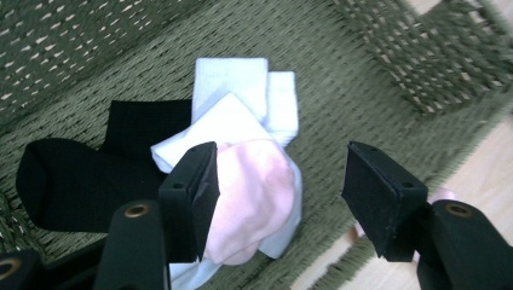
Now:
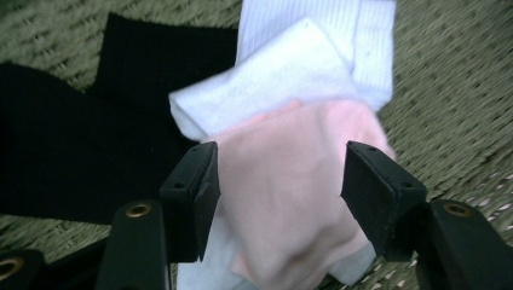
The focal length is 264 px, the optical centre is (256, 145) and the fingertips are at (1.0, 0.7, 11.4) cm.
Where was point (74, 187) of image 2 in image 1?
[94, 209]
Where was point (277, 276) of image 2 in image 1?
[219, 251]
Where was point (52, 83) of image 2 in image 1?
[77, 146]
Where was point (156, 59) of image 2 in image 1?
[142, 125]
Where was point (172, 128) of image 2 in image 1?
[154, 167]
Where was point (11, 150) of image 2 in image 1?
[54, 190]
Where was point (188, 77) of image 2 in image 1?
[162, 134]
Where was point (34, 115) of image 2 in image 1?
[68, 167]
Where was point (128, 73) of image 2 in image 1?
[125, 135]
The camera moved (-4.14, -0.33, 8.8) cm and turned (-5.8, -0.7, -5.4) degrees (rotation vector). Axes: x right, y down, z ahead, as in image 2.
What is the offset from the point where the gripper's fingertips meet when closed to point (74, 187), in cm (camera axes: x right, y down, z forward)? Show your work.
In image 1: (94, 209)
Lens distortion: small
With the camera's turn undone = (94, 209) rotated by (5.8, 0.7, 5.4) degrees = (97, 166)
Disparity in x = 97 − 74 = 23 px
Pixels from centre = 97 − 256 = -159 px
Depth = (focal length × move right − pixels from centre × move ahead) ÷ disparity = (264 × (-4.14) − (-159) × 8.8) ÷ 23 = (-1092.96 − (-1399.2)) ÷ 23 = 306.24 ÷ 23 = 13.3 cm
Right of the camera = (x − centre x) × depth ÷ focal length = (74 − 256) × 13.3 ÷ 264 = -9.2 cm
Down from the camera = (y − centre y) × depth ÷ focal length = (187 − 145) × 13.3 ÷ 264 = 2.1 cm
From the fingertips = (right, down, depth) − fingertips = (-9.2, 2.1, 13.3) − (1.0, 0.7, 11.4) = (-10.2, 1.4, 1.9) cm
If I closed now, would that point be between the fingertips? no
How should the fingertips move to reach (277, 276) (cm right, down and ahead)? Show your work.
In image 1: (219, 251)
Lens distortion: small
With the camera's turn undone = (219, 251) rotated by (5.8, 0.7, 5.4) degrees = (215, 217)
Disparity in x = 215 − 277 = -62 px
Pixels from centre = 215 − 256 = -41 px
Depth = (focal length × move right − pixels from centre × move ahead) ÷ disparity = (264 × (-4.14) − (-41) × 8.8) ÷ (-62) = (-1092.96 − (-360.8)) ÷ (-62) = -732.16 ÷ (-62) = 11.8 cm
Right of the camera = (x − centre x) × depth ÷ focal length = (277 − 256) × 11.8 ÷ 264 = 0.9 cm
Down from the camera = (y − centre y) × depth ÷ focal length = (276 − 145) × 11.8 ÷ 264 = 5.9 cm
From the fingertips = (right, down, depth) − fingertips = (0.9, 5.9, 11.8) − (1.0, 0.7, 11.4) = (-0.1, 5.2, 0.4) cm
If I closed now, would that point be between the fingertips? no
